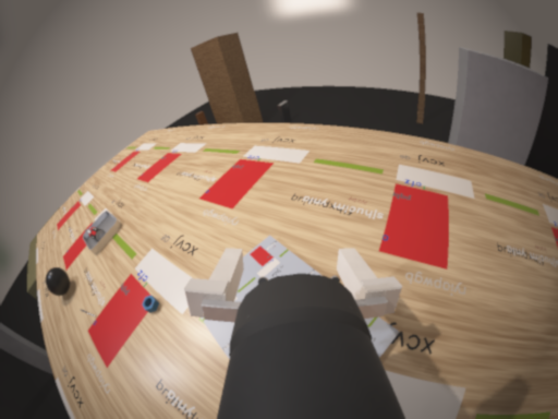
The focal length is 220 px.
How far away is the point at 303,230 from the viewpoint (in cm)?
27.2

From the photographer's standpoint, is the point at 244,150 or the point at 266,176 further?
the point at 244,150

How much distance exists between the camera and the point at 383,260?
0.711ft

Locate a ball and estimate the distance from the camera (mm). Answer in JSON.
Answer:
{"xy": [57, 282], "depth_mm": 239}

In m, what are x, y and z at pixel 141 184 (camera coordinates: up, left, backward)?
(0.062, 0.349, -0.482)

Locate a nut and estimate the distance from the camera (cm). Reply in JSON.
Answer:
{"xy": [147, 302], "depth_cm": 23.0}

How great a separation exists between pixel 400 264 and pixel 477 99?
1.531 metres

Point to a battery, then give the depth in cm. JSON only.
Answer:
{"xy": [96, 232], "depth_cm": 33.2}

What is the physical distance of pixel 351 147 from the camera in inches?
15.24

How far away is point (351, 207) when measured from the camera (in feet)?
0.924

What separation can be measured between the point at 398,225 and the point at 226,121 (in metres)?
2.821

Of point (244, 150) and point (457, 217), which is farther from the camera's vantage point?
point (244, 150)

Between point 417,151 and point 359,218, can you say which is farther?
point 417,151

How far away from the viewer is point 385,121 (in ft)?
7.711

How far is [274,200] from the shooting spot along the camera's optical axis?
12.81 inches

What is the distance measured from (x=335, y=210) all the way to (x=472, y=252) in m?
0.190

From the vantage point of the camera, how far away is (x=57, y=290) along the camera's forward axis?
237 millimetres

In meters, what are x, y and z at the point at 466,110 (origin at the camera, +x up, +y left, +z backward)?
(0.650, -1.239, -0.975)

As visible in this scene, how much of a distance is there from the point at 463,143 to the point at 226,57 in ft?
7.934

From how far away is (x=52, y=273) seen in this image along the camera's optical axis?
239mm
